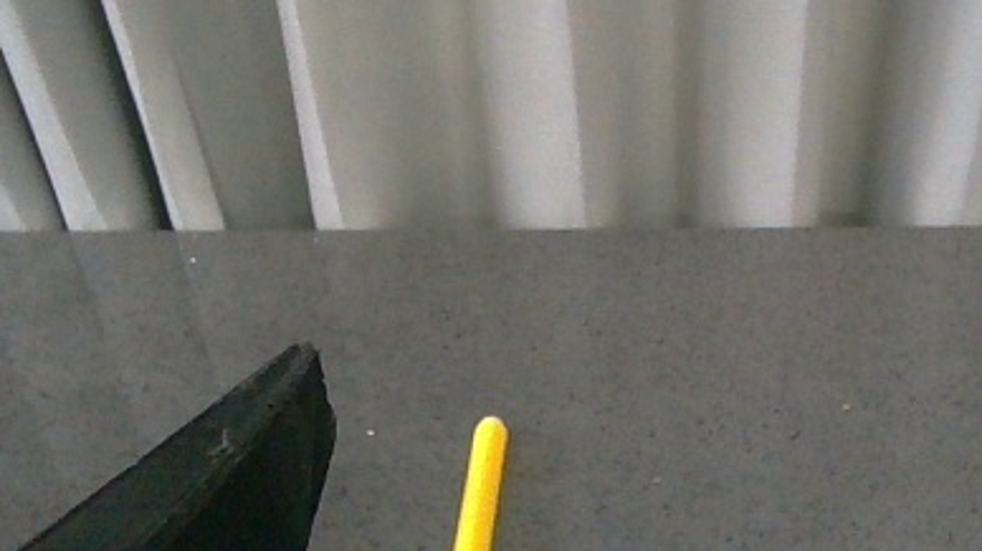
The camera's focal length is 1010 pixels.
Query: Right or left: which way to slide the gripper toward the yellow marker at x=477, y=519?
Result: Left
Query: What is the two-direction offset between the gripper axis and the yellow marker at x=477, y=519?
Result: Left by 8.3 centimeters; down by 29.5 centimeters
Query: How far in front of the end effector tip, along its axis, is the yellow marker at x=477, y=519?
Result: About 22.9 centimeters
